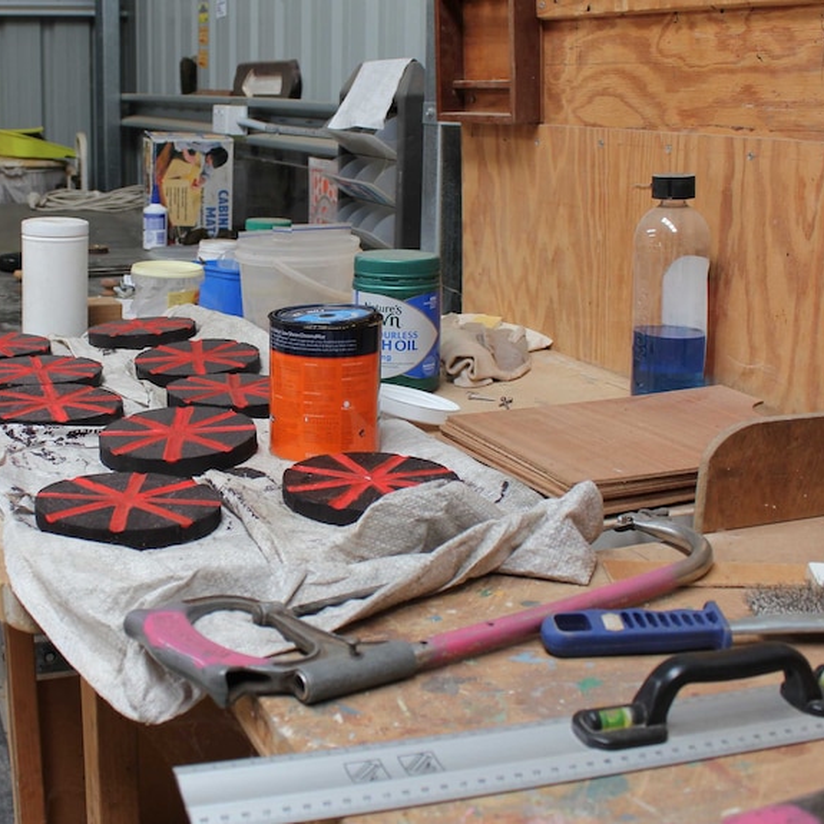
Please tell me the depth of the wooden offcut at [606, 443] as seen from the camera. Give it in centimetres.
Answer: 194 cm
how far apart the glue bottle at [671, 290] and the wooden offcut at [606, 443]
Give it in centimetres.
Answer: 32 cm
Which one's further back, the blue handled tool or the glue bottle at [671, 290]?
Answer: the glue bottle
Depth-wise, the spot at [777, 214] or the dark disc with red cross at [129, 509]: which comes first?
Answer: the dark disc with red cross at [129, 509]
How much distance separates the camera from the spot at [410, 409], in centimetres?
Answer: 211 cm
What's the camera depth reading for the spot at [483, 300], in centimetres?
Answer: 268 cm
Looking at this photo, what's the depth of the spot at [62, 251], in centimetres?
Answer: 249 cm
